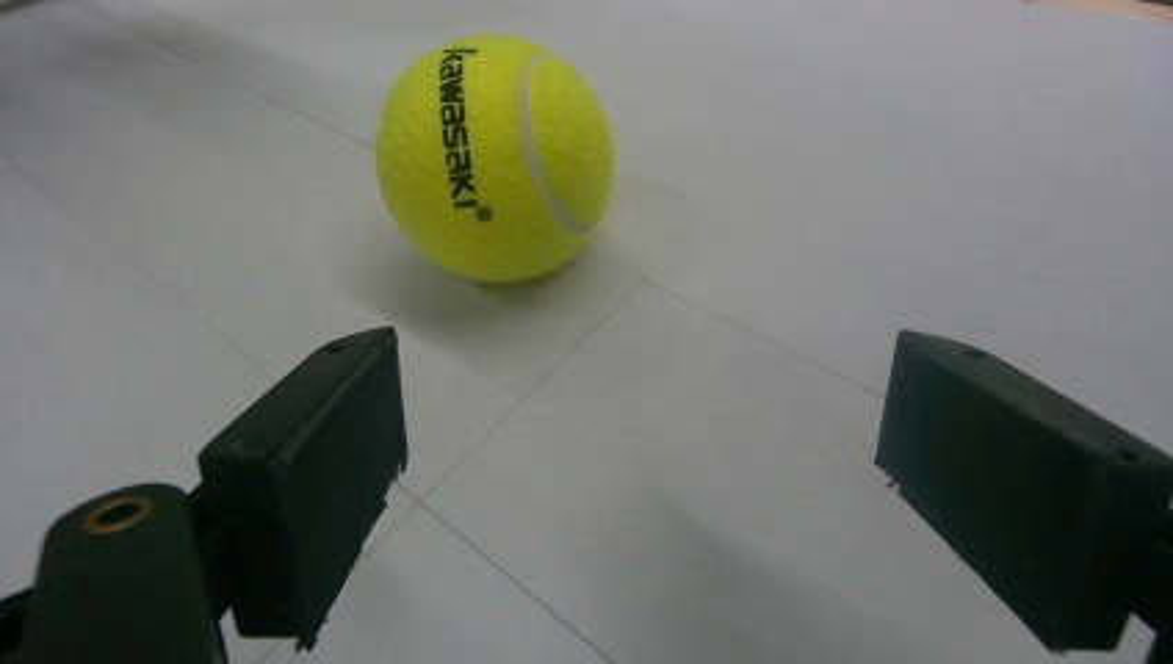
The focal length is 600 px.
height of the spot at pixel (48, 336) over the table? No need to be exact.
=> 0 cm
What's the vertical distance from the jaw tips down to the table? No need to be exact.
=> 4 cm
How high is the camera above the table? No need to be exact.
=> 13 cm
